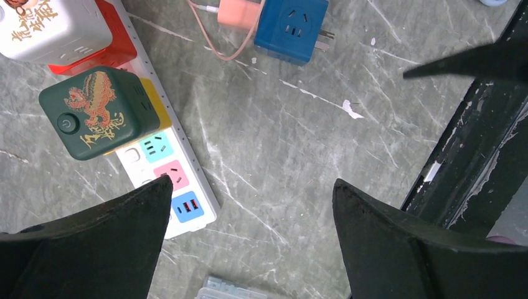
axial distance tip to the white power strip at pixel (x=167, y=167) (millimeters):
106
axial distance tip to the green cube at pixel (x=98, y=112) (millimeters):
60
axial distance tip to the white cube at pixel (x=50, y=22) (millimeters):
97
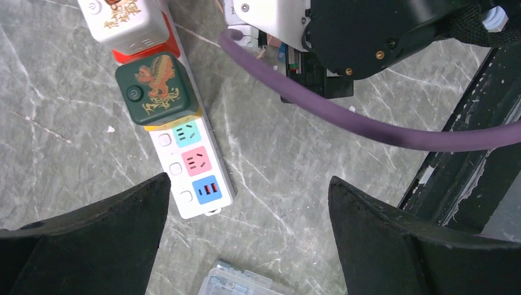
axial distance tip to the green cube adapter at pixel (x=156, y=90) (millimeters):
110
axial distance tip to the white power strip at pixel (x=190, y=166) (millimeters):
130
